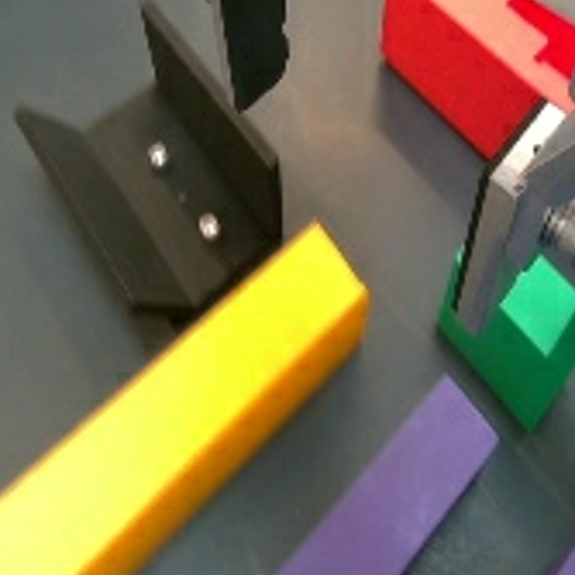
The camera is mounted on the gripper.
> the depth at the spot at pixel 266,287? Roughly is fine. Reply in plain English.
Roughly 24 centimeters from the viewpoint.
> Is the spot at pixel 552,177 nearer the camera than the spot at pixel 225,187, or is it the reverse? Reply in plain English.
Pretty sure it's the spot at pixel 552,177.
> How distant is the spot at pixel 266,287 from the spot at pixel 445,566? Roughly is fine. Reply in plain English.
It's about 12 centimeters.
